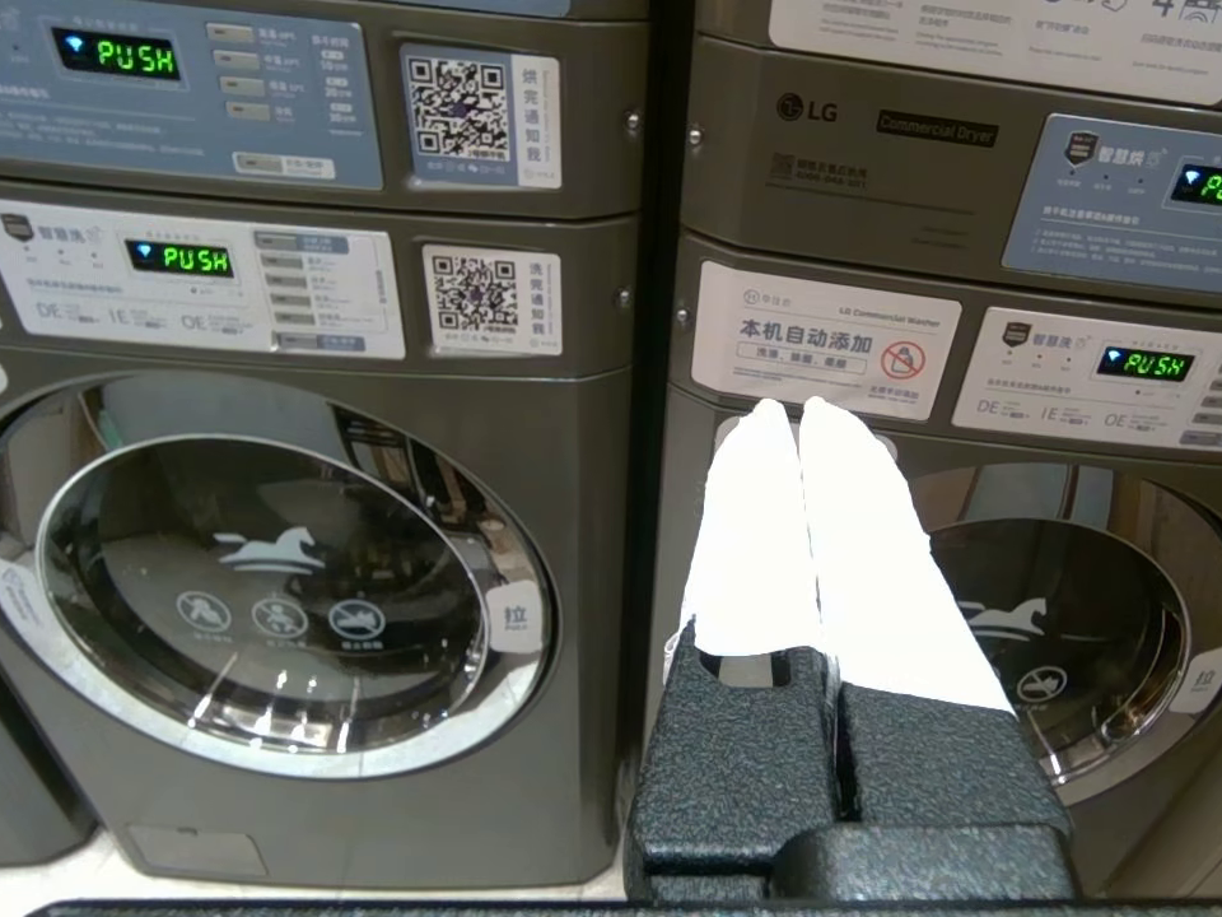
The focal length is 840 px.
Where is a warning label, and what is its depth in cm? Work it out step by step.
Pixel: (801, 339)
Edge pixels: (697, 324), (945, 363)
Span in the image = sqrt((945 - 697)**2 + (363 - 324)**2) = 251 px
Physical span ~ 18.9 cm
Distance from the camera = focal length * physical span / span in the image = 840 * 18.9 / 251 = 63.3 cm
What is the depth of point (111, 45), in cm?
50.7
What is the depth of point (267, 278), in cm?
60.2
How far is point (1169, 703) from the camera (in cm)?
89.1
